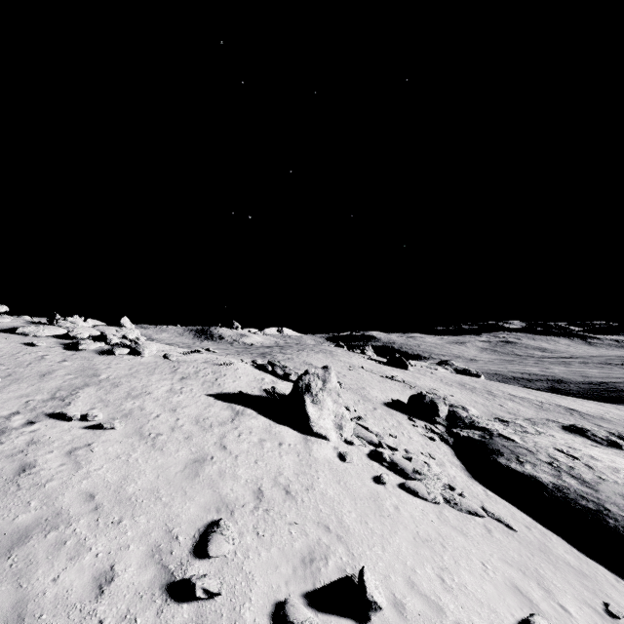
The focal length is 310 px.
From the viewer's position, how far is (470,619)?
707 cm

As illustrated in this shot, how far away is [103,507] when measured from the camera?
724 centimetres

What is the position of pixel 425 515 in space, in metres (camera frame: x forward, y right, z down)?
(10.91, 3.97, 7.11)

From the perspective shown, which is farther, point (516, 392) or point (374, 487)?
point (516, 392)

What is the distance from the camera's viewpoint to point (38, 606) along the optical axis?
5016 mm

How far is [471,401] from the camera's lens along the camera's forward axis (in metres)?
39.6

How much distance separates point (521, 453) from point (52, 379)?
2406 cm

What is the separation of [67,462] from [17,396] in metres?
4.66

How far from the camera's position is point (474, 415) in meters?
26.5

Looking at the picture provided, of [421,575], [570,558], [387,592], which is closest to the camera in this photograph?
[387,592]

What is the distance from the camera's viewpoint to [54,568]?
5641mm

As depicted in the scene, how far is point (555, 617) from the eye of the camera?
26.1 ft

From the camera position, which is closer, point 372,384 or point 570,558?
point 570,558

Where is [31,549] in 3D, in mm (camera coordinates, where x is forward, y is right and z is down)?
(5895, -5296, 4485)

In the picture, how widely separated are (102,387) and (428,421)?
22.4 metres

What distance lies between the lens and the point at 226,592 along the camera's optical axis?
5996mm

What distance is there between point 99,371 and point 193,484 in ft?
29.0

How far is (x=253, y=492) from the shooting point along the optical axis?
29.9 feet

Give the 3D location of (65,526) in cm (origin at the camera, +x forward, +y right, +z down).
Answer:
(654, -516, 448)

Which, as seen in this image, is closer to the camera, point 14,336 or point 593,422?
point 14,336

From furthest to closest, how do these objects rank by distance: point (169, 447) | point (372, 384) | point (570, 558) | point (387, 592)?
point (372, 384) > point (570, 558) > point (169, 447) > point (387, 592)

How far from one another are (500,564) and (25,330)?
73.3ft

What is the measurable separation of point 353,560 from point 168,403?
9.23 meters
